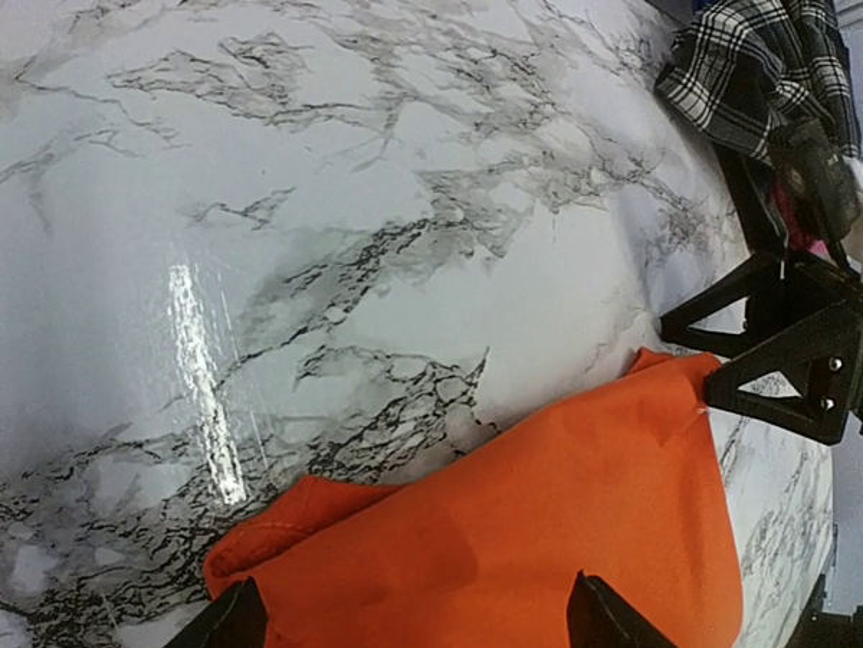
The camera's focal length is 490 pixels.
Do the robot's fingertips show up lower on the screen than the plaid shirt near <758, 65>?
Yes

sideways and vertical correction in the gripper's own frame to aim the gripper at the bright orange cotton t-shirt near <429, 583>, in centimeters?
Right 0.4 cm, down 3.2 cm

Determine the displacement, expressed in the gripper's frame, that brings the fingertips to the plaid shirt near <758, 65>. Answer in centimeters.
Right 24.3 cm, up 17.3 cm, forward 24.0 cm

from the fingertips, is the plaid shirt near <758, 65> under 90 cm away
Yes

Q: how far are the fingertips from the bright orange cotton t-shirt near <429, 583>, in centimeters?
4.6 cm

